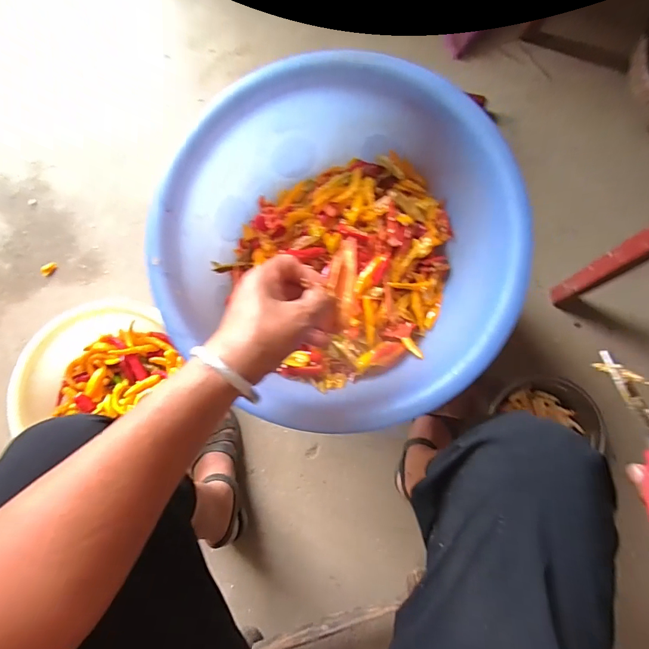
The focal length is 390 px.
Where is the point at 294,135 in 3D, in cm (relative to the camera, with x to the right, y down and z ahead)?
(-3.5, -22.2, 45.3)

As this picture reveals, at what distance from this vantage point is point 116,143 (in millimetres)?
926

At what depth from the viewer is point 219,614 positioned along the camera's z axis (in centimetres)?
37.5

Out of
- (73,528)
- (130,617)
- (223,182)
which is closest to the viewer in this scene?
(73,528)

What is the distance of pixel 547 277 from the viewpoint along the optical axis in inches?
30.86

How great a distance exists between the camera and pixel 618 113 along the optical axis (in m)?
0.799

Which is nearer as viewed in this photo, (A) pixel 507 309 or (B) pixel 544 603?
(B) pixel 544 603

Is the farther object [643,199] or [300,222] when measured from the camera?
[643,199]

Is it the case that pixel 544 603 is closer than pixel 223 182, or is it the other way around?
pixel 544 603

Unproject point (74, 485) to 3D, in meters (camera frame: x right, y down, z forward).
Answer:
(-0.153, 0.098, 0.236)

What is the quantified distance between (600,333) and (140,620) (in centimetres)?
86.9

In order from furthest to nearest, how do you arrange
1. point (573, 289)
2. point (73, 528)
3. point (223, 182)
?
point (573, 289) > point (223, 182) > point (73, 528)

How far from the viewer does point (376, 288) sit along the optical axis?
1.465 feet

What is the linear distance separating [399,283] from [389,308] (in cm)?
3.2

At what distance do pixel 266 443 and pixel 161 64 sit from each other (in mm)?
898

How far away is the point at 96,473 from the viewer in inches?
9.34

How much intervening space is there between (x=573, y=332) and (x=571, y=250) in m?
0.160

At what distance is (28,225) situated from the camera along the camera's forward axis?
0.824m

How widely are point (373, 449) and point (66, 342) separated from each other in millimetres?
606

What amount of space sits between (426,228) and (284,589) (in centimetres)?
67.8

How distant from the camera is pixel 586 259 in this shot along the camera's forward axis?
730mm

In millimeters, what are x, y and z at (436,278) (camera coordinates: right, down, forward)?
(135, -55, 467)

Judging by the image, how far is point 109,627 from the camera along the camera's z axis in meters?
0.285
